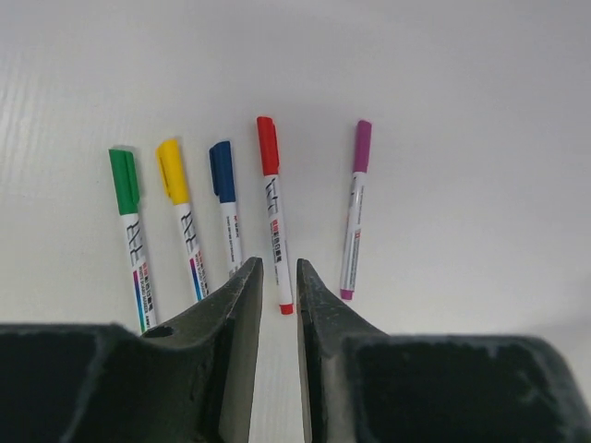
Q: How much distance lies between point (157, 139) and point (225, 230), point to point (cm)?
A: Roughly 7.5 centimetres.
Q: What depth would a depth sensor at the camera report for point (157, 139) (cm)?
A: Roughly 23.8 centimetres.
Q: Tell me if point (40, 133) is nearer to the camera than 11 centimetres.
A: no
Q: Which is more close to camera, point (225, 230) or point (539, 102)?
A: Point (225, 230) is closer to the camera.
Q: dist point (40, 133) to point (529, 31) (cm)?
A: 46.5 centimetres
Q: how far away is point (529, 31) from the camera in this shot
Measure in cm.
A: I'd estimate 38.4 centimetres.
